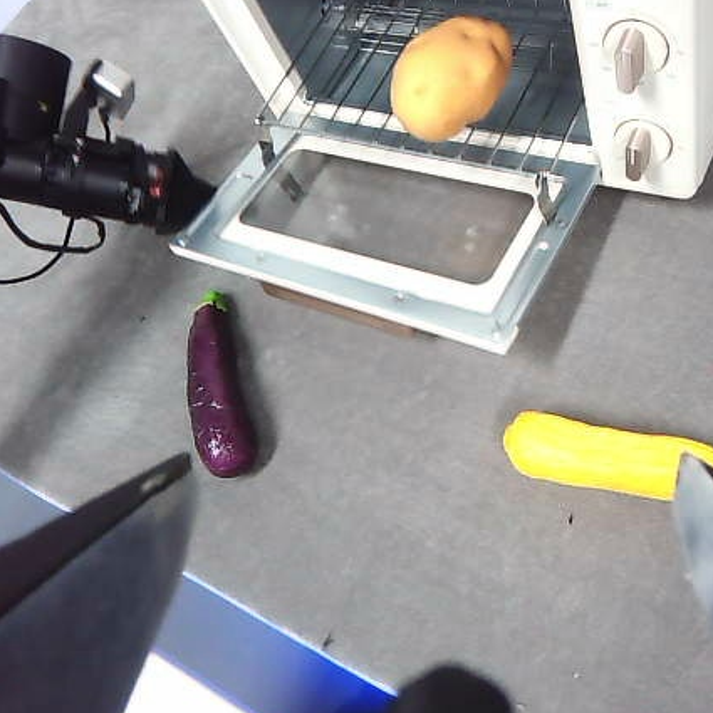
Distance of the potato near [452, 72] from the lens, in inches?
In camera coordinates, the potato near [452, 72] has a depth of 18.1 in.

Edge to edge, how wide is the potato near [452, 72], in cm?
The true width of the potato near [452, 72] is 8.3 cm.

